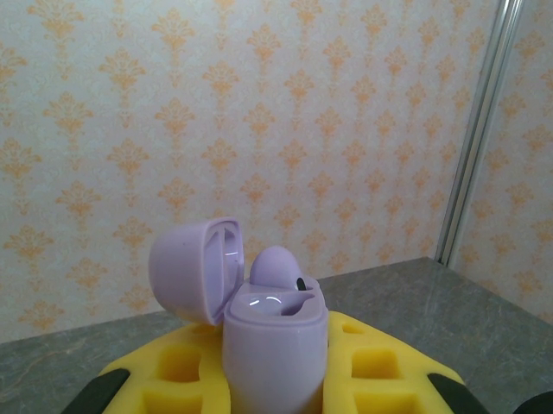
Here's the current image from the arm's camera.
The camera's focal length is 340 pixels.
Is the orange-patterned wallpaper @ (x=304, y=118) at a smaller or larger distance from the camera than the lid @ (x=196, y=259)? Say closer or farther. farther
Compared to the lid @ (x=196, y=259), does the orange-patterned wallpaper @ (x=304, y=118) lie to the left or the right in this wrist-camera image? right
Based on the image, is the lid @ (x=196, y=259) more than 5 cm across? nope
